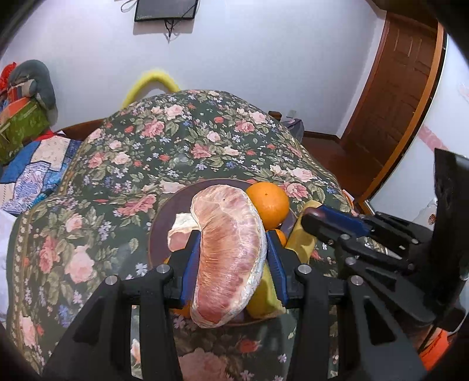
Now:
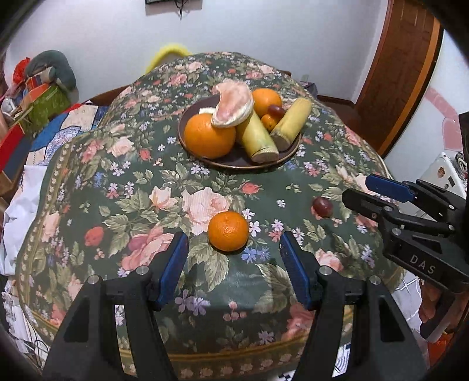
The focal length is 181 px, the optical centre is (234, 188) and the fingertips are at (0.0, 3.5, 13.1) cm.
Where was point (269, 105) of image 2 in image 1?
[278, 223]
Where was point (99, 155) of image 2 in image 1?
[56, 273]
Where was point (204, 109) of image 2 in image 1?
[181, 218]
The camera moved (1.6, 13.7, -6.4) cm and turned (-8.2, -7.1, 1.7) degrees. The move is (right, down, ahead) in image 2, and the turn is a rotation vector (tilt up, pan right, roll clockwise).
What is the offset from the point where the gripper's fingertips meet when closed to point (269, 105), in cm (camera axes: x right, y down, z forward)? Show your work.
Match in image 1: (278, 223)
Lens distortion: too large to triangulate
Depth by eye ≈ 26.3 cm
Right of the camera ≈ 5.5 cm
Down from the camera ≈ -13.2 cm
From the fingertips = (right, down, depth) - fingertips = (5.5, -13.2, 26.3) - (0.0, 3.5, 13.1) = (5.5, -16.7, 13.2) cm
Would the fingertips close on that exact spot? no
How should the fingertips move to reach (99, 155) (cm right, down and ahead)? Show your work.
Match in image 1: (56, 273)
Lens distortion: too large to triangulate
Depth by eye ≈ 21.5 cm
Right of the camera ≈ -20.6 cm
Down from the camera ≈ -5.1 cm
From the fingertips = (right, down, depth) - fingertips = (-20.6, -5.1, 21.5) - (0.0, 3.5, 13.1) = (-20.6, -8.6, 8.4) cm
Would the fingertips close on that exact spot? no
